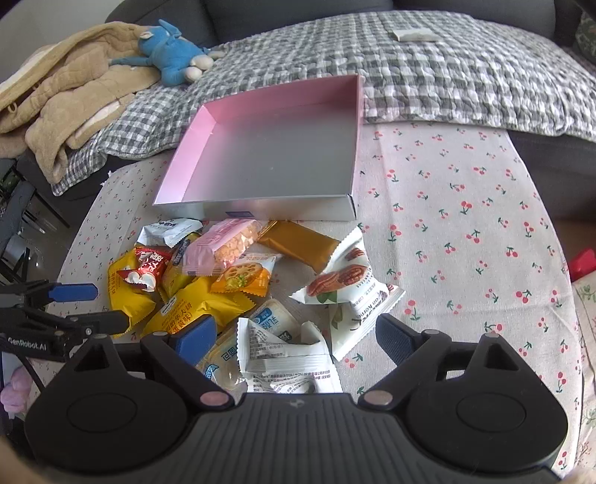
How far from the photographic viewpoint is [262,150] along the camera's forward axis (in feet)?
1.168

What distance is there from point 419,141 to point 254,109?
0.250m

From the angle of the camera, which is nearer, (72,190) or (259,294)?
(259,294)

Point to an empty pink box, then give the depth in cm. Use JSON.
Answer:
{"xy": [276, 156], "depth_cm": 34.2}

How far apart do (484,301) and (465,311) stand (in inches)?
0.82

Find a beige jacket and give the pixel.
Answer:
(67, 101)

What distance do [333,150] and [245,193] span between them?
120 millimetres

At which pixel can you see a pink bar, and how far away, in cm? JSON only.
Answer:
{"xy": [224, 246], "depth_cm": 23.8}

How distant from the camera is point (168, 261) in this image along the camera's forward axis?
303mm

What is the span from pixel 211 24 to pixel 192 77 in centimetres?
32.8

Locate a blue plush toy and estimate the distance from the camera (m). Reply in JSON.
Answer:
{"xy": [168, 48], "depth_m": 0.565}

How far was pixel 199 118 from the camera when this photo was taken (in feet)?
1.275

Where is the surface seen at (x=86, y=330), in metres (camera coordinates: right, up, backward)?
(-0.152, -0.056, -0.154)

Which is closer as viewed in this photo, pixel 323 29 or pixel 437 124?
pixel 437 124

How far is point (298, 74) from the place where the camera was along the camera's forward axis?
0.373 metres

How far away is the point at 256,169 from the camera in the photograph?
344 mm

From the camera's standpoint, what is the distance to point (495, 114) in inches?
10.85

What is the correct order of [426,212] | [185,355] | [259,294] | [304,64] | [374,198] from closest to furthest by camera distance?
[185,355], [259,294], [426,212], [374,198], [304,64]

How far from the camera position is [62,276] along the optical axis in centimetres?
40.4

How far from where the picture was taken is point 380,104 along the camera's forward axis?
1.087 ft

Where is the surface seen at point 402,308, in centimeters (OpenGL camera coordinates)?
(9.1, -4.7, -21.9)
